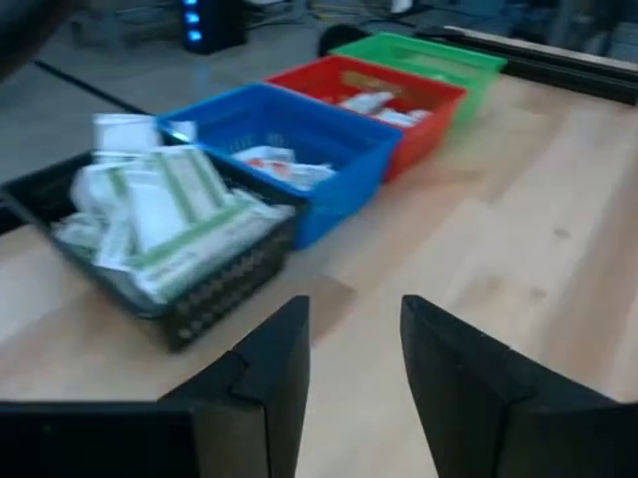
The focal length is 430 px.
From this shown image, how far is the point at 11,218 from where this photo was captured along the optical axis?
30.2 centimetres

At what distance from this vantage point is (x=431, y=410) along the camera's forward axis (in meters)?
0.086

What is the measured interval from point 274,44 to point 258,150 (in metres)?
3.599

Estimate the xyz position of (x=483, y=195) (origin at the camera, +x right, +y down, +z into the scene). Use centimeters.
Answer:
(13.5, -3.5, 35.4)

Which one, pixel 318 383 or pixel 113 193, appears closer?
pixel 318 383

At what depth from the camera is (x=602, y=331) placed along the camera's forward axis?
0.247 metres

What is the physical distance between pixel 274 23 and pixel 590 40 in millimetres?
2800

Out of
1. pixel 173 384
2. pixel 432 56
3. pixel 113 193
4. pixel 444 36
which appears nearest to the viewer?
pixel 173 384

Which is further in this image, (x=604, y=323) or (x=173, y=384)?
(x=604, y=323)

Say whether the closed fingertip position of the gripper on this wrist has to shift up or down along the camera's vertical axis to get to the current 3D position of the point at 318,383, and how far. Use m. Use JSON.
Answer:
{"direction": "down", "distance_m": 0.053}

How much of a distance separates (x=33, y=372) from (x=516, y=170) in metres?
0.389

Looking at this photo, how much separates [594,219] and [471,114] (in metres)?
0.190

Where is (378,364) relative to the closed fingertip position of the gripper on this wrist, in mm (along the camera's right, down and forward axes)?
(21, 46, 116)

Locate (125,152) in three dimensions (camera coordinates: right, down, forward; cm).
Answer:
(-13.1, -5.9, 29.0)

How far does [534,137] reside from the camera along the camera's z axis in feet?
1.447

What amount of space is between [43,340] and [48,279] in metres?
0.050

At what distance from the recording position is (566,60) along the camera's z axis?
23.39 inches

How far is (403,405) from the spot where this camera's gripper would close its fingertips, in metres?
0.120

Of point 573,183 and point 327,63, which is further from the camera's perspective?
point 327,63

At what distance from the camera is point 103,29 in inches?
128.29

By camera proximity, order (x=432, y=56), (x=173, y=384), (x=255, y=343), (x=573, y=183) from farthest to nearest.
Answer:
(x=432, y=56) > (x=573, y=183) > (x=173, y=384) > (x=255, y=343)

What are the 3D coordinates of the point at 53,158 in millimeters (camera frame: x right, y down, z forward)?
(-1282, -388, 2070)

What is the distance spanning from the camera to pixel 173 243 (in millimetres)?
220

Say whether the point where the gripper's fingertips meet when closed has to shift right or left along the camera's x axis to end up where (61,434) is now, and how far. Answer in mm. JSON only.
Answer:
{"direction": "left", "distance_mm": 31}

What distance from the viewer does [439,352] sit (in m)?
0.081

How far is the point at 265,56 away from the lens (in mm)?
3347

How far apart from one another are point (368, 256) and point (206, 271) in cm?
12.7
